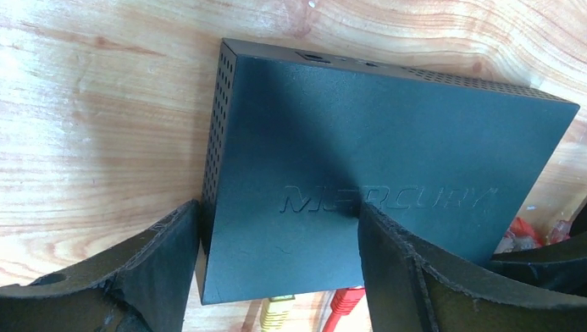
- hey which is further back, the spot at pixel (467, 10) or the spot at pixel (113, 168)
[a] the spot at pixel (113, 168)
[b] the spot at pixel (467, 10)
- [b]
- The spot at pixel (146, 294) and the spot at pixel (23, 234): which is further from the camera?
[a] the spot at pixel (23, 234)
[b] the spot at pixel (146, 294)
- [a]
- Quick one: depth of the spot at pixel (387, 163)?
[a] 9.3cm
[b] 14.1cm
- [b]
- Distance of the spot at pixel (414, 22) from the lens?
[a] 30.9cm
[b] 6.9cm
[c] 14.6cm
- [c]
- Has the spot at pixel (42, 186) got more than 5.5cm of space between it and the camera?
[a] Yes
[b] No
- [a]
